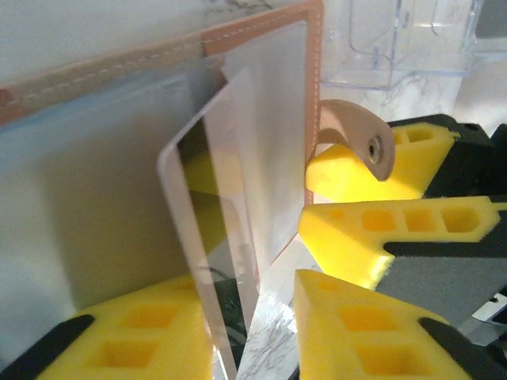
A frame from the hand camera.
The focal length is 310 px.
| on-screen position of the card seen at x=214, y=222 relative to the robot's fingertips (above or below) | Above. |
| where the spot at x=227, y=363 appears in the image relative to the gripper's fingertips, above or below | Below. |
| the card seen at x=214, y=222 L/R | Left. |
